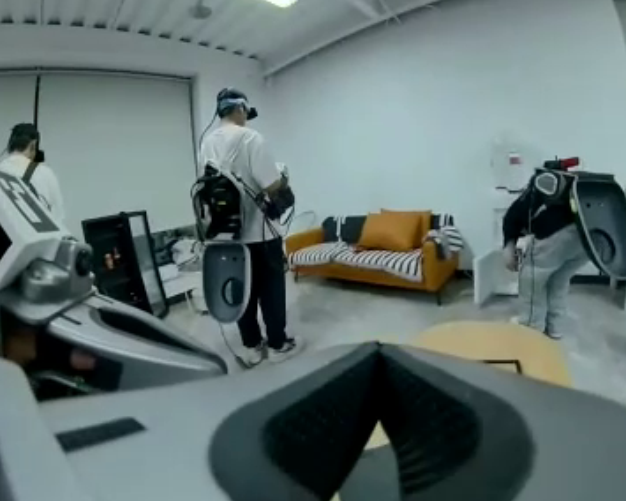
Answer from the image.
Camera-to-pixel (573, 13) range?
The camera is 0.81 m from pixel (573, 13).
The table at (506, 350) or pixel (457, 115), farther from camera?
Pixel (457, 115) lies farther out.
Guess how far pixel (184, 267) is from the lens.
It's 2.66 m away.
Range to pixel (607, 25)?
I'd estimate 0.68 m.
